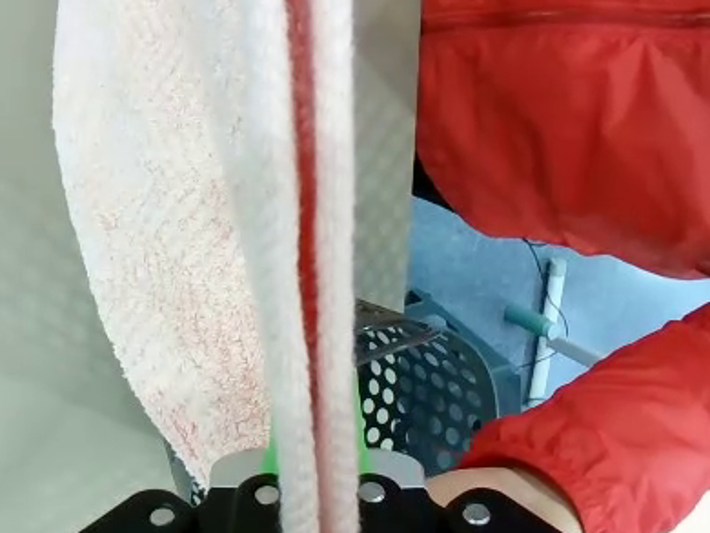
the surface at (421, 364) distance from viewpoint - 54 centimetres
the surface at (643, 482) distance from lens - 30 centimetres
farther item, the surface at (552, 339) vs the surface at (388, 242) - the surface at (552, 339)
the surface at (630, 446) observed depth - 30 centimetres
3D dist the surface at (630, 446) to the surface at (643, 482) - 2 centimetres
extra camera distance the surface at (541, 160) compared to the surface at (670, 139) - 12 centimetres
